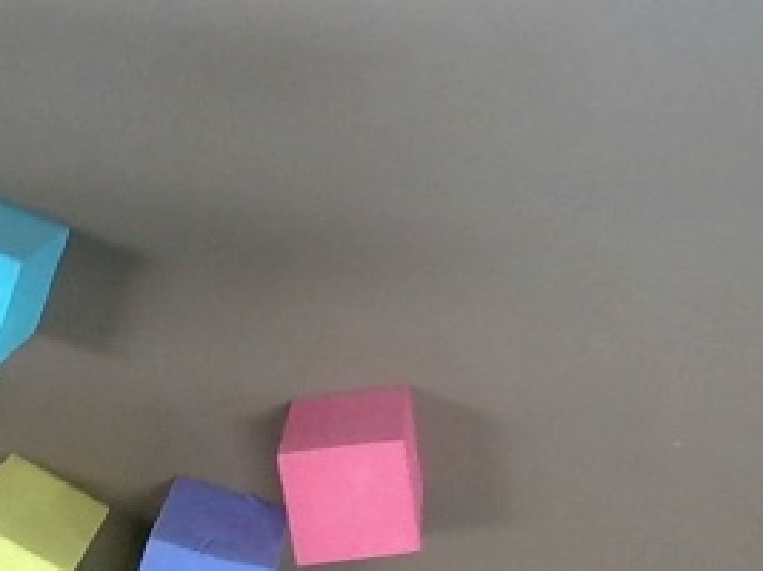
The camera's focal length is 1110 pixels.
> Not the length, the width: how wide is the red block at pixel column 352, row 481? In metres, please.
Approximately 0.062 metres
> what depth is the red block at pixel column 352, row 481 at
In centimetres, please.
Approximately 50.9 centimetres
